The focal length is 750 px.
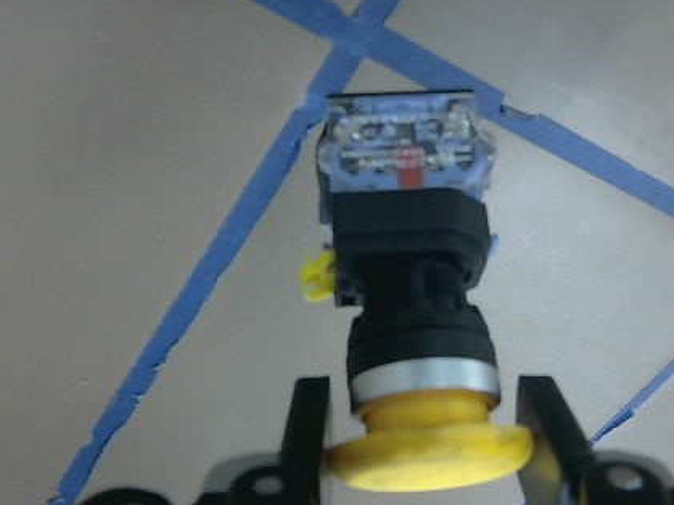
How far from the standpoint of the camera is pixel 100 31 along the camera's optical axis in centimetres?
18.5

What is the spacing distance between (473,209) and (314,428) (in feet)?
0.174

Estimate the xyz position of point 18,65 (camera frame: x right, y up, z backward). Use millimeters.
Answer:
(-77, 46, -185)

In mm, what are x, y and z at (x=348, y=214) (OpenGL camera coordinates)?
(2, 7, -146)

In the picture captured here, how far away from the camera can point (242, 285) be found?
9.87 inches

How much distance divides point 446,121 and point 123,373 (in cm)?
15.8

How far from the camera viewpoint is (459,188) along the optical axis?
150mm

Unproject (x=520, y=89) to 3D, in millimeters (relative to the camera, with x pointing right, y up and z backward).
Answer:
(57, 51, -231)

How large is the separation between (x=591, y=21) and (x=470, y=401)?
5.51 inches

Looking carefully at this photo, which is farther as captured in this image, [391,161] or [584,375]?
[584,375]

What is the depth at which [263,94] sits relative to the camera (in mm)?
208

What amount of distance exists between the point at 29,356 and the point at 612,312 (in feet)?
0.750

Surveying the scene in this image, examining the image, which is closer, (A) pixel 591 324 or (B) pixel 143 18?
(B) pixel 143 18

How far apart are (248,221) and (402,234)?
0.325ft

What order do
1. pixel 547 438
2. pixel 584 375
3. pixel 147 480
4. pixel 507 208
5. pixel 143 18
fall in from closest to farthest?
pixel 547 438
pixel 143 18
pixel 507 208
pixel 147 480
pixel 584 375

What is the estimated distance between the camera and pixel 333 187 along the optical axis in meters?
0.149

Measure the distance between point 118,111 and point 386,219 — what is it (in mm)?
92

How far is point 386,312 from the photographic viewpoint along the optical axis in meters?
0.140

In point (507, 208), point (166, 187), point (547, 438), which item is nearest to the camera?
point (547, 438)

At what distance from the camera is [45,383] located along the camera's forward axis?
25.4cm

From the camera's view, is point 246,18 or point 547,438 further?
point 246,18

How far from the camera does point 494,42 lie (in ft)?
0.713

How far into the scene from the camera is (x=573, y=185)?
0.866 ft
